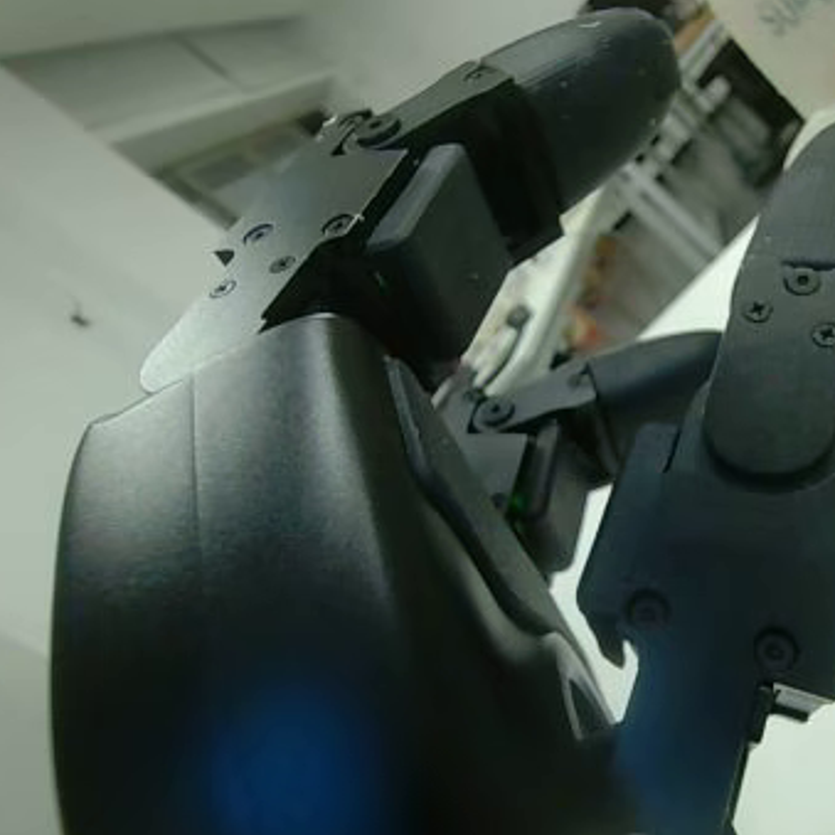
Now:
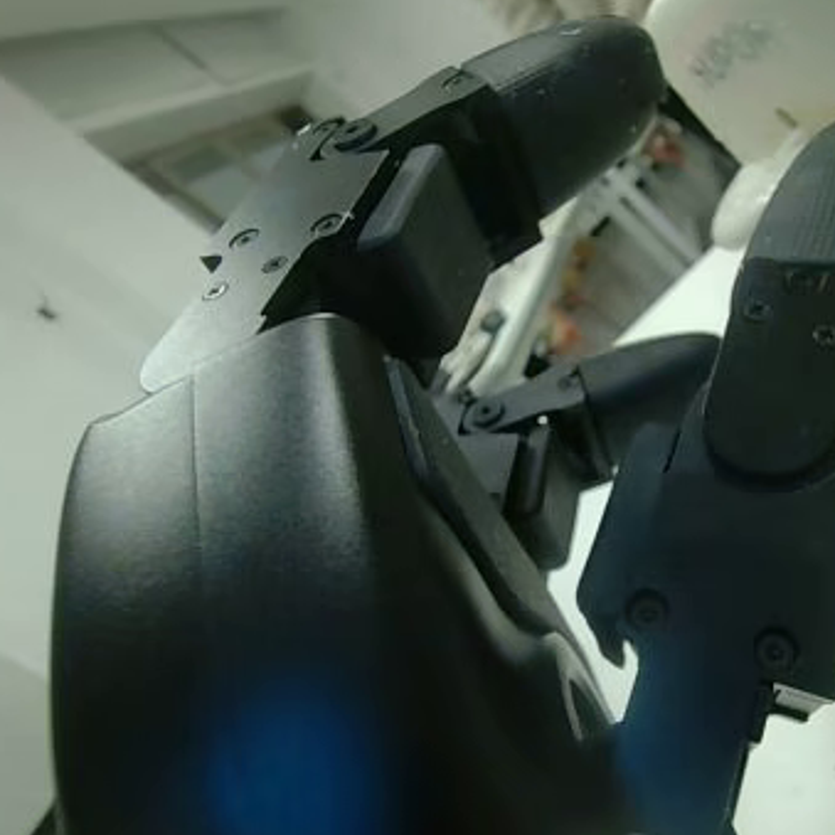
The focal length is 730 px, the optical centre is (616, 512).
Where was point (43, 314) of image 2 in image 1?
[74, 320]
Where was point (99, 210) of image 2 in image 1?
[128, 218]
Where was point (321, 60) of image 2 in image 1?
[341, 65]
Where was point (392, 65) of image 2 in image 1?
[411, 68]
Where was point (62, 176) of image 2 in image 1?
[92, 185]
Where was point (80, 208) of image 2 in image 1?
[109, 216]
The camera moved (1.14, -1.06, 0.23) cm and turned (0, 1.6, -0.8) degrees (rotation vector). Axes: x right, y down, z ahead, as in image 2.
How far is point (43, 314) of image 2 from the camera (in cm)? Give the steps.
Match in image 1: (74, 320)
Lens distortion: small
Without the rotation = (74, 320) rotated by (0, -1.6, 0.8) degrees = (45, 308)
Parallax in y = 308 − 314 = -6 px, too small to triangulate
Depth by eye ≈ 171.8 cm
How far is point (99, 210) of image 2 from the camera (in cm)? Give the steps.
Match in image 1: (128, 218)
Lens distortion: small
Without the rotation = (128, 218) rotated by (0, -1.6, 0.8) degrees = (102, 205)
Parallax in y = 205 − 210 = -5 px, too small to triangulate
Depth by eye ≈ 194.2 cm
